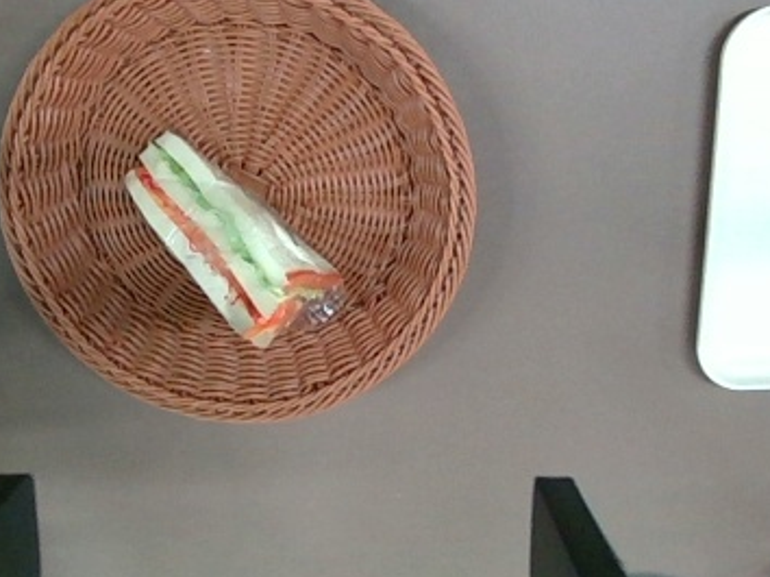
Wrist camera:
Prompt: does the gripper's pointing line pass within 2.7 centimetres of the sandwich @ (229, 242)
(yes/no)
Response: No

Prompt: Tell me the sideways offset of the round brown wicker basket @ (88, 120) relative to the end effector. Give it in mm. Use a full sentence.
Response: Measured sideways from the fingers, the position of the round brown wicker basket @ (88, 120) is 157 millimetres left.

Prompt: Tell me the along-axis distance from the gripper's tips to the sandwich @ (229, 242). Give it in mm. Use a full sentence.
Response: To be level with the sandwich @ (229, 242), the gripper must still advance 316 millimetres.

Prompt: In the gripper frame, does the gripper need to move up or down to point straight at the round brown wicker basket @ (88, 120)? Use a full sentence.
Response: For pointing at the round brown wicker basket @ (88, 120), the required vertical shift in the gripper's own frame is up.

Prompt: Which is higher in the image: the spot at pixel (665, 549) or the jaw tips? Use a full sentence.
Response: In the image, the jaw tips appear higher than the spot at pixel (665, 549).

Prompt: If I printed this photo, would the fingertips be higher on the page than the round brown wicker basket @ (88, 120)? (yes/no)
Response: No.

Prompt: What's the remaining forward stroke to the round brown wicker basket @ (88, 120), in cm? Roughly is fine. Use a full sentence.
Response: The forward distance from the fingertips along the gripper's axis to the round brown wicker basket @ (88, 120) is 39 centimetres.

